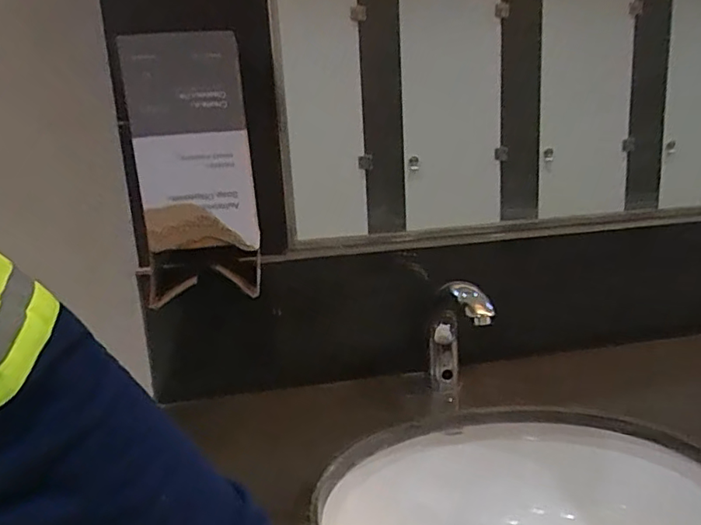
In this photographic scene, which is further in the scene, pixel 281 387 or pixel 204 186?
pixel 281 387

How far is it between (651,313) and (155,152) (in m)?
0.974

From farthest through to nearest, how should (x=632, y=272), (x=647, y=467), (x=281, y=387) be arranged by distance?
(x=632, y=272) > (x=281, y=387) > (x=647, y=467)

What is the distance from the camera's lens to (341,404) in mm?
762

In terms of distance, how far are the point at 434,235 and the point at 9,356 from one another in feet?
2.039

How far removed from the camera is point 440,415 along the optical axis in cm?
72.6

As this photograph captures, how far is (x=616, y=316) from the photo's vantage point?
3.656ft

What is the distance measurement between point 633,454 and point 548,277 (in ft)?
1.179

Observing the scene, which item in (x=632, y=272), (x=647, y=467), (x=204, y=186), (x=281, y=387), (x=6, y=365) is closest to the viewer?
(x=6, y=365)

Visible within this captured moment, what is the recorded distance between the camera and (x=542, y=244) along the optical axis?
87.4 centimetres

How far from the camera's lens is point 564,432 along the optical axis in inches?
28.98

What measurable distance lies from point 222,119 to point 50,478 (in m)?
0.410

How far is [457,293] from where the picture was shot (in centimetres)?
68.7

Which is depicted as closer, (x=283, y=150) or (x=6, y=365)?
(x=6, y=365)

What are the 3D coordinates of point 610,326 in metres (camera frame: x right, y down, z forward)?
(0.532, 0.131, 1.123)

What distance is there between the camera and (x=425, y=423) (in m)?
0.708

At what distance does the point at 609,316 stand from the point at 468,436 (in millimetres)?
527

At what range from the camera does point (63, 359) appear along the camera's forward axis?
11.89 inches

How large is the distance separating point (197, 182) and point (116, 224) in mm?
184

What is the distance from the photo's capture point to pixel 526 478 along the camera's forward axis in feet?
2.456

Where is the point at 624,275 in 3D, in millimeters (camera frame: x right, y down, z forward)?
(503, 24, 1009)

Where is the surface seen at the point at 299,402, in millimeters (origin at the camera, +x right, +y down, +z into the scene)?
(-72, 198, 774)

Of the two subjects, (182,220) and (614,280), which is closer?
(182,220)
